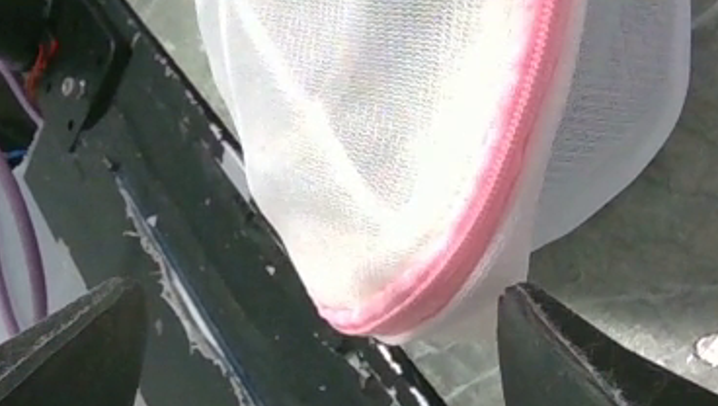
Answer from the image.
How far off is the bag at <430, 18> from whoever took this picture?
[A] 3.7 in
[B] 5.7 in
[B] 5.7 in
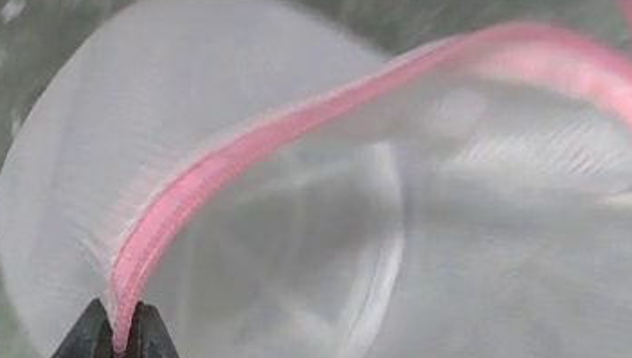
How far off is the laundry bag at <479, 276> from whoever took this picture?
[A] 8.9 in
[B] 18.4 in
[A] 8.9 in
